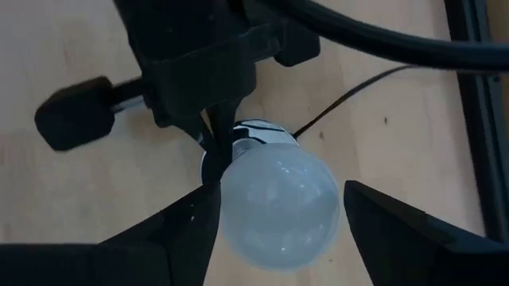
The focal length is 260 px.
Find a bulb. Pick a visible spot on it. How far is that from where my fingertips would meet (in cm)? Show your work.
Where the fingertips would meet: at (283, 188), depth ≈ 10.9 cm
Bulb: at (280, 197), depth ≈ 11.2 cm
Forward = object depth − fingertip depth = 11.2 − 10.9 = 0.3 cm
Right of the fingertips ≈ -0.1 cm
Down from the fingertips ≈ 0.5 cm
Distance = √(forward² + right² + down²) = √(0.3² + (-0.1)² + 0.5²) = 0.6 cm
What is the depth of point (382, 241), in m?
0.078
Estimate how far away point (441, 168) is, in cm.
26.8
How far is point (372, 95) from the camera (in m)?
0.260
